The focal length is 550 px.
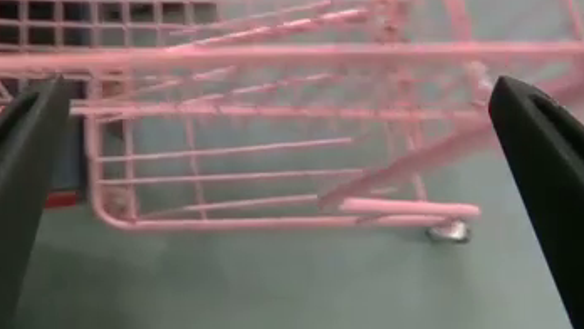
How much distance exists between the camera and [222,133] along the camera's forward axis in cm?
99.9

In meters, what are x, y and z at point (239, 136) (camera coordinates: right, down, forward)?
(-0.098, -0.050, 1.003)

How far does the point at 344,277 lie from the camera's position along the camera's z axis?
1.008 metres

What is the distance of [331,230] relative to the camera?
101.9 centimetres

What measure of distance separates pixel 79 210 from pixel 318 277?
43.7 cm

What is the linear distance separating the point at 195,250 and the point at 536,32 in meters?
0.834

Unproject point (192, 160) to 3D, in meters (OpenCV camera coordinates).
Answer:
(-0.176, -0.007, 0.958)

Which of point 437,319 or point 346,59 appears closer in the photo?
point 346,59

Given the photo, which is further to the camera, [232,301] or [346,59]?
[232,301]

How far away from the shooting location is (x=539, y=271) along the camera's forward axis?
1.059m

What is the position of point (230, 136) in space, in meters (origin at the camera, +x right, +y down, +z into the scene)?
(-0.113, -0.050, 1.001)

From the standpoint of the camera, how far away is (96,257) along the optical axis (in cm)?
95.3

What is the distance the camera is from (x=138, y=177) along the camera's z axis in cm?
92.8

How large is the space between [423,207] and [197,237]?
411 mm

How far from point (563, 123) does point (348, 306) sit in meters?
0.929

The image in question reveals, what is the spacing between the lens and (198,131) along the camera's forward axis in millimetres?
995

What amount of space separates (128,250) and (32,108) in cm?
90.9

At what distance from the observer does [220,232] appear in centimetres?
99.1

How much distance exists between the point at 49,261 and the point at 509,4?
1049mm

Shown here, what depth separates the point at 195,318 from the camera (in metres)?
0.960

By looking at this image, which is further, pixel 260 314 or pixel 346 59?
pixel 260 314
